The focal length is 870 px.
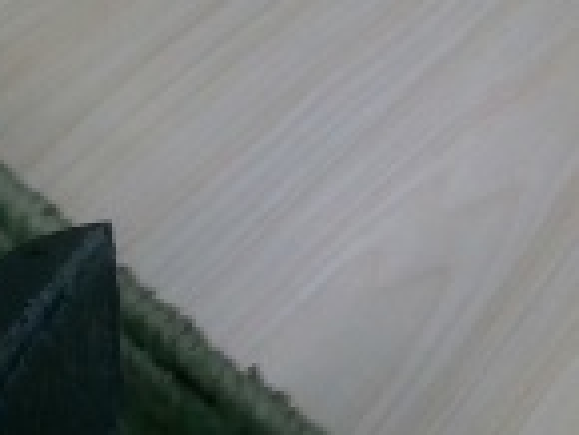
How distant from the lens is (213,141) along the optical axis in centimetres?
30.5

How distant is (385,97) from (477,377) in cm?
10.8

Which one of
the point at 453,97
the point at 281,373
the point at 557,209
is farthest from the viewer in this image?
the point at 453,97

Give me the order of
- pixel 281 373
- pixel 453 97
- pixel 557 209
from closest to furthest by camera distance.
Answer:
pixel 281 373
pixel 557 209
pixel 453 97

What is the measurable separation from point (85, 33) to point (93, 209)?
7.7 centimetres

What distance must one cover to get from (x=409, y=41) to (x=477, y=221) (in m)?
0.080

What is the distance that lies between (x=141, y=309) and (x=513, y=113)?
0.661 ft

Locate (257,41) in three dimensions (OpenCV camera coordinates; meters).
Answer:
(-0.011, -0.066, 0.327)

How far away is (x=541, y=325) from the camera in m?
0.267

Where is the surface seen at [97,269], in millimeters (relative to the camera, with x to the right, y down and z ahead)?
(-21, 6, 96)

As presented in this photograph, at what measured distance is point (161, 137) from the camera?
12.05 inches

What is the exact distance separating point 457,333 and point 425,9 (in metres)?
0.134

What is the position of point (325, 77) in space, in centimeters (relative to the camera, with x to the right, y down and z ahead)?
(1.4, -5.1, 31.8)

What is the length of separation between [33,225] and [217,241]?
0.137 m

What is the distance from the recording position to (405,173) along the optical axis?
29.6 cm

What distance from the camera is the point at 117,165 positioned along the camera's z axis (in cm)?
30.1

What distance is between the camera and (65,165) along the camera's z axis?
301 millimetres

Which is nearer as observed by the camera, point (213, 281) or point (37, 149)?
point (213, 281)

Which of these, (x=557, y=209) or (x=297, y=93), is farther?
(x=297, y=93)

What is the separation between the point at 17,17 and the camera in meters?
0.336

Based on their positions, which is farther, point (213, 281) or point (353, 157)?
point (353, 157)

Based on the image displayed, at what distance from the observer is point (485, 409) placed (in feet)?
0.837

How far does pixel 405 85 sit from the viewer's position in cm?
31.5
